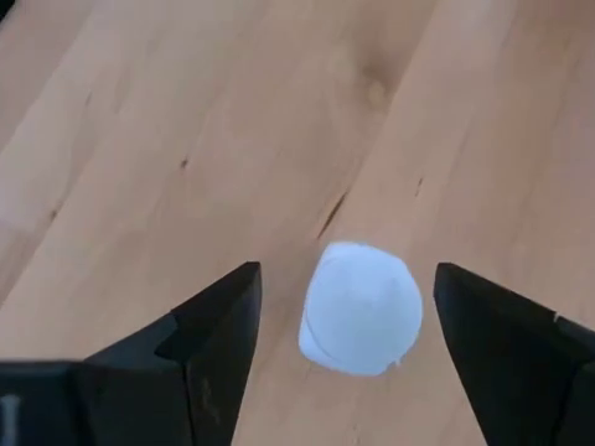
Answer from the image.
Depth reading at the surface at (61, 130)?

23.8 cm

Which one is closer up, the surface at (264, 143) or the surface at (491, 288)?

the surface at (491, 288)

Tell me how far into the scene the surface at (482, 270) sits, measured from the camera.

22.0 cm

Compare the surface at (279, 374) with the surface at (136, 83): which one is closer to the camera?

the surface at (279, 374)

